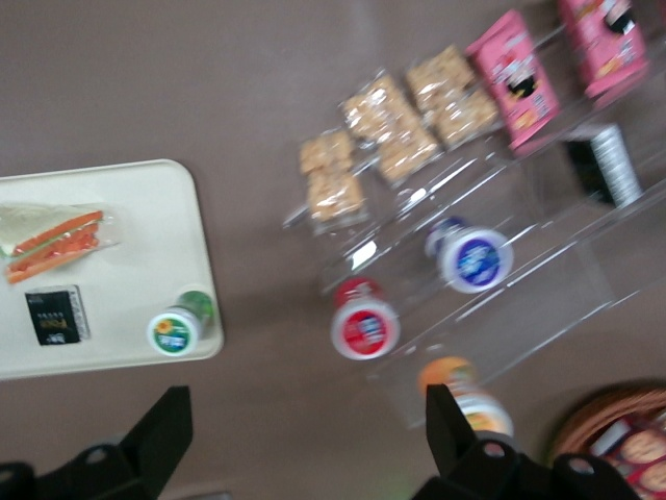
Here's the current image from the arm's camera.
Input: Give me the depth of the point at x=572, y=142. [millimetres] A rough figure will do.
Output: 373 millimeters
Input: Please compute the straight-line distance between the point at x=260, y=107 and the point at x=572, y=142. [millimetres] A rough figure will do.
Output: 333 millimeters
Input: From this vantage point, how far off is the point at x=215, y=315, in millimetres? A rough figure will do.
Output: 528 millimeters
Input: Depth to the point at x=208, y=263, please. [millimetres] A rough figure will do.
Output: 513 millimeters
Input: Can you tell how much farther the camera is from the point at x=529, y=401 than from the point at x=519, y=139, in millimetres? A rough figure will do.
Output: 147 millimeters
